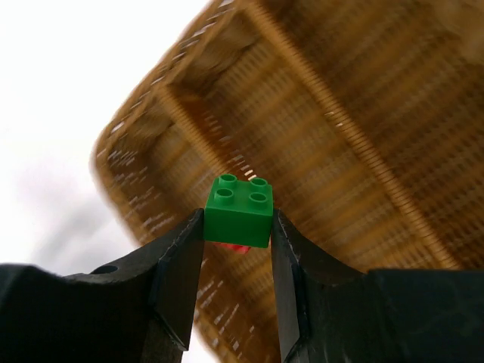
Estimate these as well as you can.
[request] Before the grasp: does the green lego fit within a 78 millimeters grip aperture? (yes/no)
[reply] yes
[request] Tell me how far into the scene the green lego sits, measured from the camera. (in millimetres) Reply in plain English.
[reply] About 141 millimeters.
